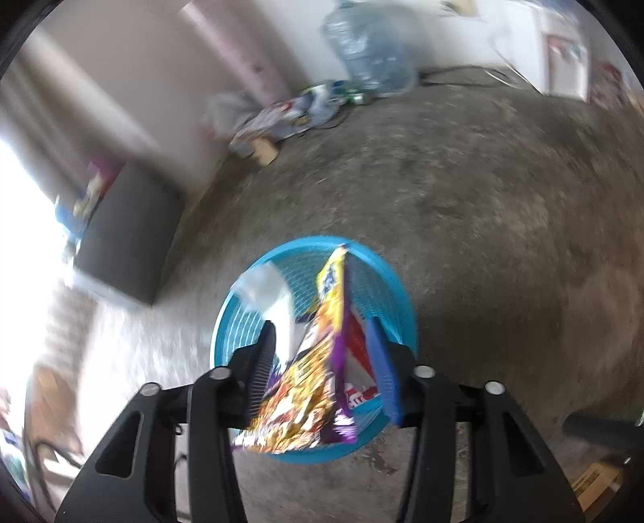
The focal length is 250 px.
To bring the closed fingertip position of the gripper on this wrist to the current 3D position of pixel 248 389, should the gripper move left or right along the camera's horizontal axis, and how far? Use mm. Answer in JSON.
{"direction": "left", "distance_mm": 27}

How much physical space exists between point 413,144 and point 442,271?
1.216 ft

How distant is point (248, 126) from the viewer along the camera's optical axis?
34.79 inches

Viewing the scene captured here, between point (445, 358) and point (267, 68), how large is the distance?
4.041ft

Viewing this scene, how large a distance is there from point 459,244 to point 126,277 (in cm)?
108.5

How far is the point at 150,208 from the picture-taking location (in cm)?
91.5

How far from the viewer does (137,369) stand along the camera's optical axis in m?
0.72

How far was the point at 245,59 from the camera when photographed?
75.3 cm

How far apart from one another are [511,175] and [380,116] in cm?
46.6

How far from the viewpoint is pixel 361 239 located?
508 millimetres

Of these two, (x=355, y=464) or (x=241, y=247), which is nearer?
(x=355, y=464)

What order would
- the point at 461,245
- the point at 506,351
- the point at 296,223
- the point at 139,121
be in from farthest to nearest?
the point at 139,121 → the point at 296,223 → the point at 461,245 → the point at 506,351

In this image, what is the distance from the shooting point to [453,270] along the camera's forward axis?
388 mm

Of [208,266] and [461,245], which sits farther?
[208,266]

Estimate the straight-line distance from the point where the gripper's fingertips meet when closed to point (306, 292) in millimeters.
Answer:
198

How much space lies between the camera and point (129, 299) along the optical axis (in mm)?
774

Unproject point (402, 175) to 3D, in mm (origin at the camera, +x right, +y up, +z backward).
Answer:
(195, 213, -533)

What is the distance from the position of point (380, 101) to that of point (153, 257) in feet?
3.62

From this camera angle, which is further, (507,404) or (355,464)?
(355,464)

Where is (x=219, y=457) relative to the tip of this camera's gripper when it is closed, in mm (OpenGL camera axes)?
(-26, -12, 84)

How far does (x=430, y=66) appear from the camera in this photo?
723 mm

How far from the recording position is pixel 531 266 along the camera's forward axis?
314mm

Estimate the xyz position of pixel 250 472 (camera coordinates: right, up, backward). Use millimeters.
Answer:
(-148, -442, -377)

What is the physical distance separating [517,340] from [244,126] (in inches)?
45.87

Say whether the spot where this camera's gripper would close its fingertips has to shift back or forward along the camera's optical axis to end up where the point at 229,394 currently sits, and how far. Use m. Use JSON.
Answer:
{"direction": "back", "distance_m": 0.054}

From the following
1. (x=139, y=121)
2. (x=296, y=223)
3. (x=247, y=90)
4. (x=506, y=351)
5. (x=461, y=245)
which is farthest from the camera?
(x=247, y=90)

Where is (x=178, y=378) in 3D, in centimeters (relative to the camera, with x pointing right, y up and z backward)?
(-41.4, -33.1, -58.9)
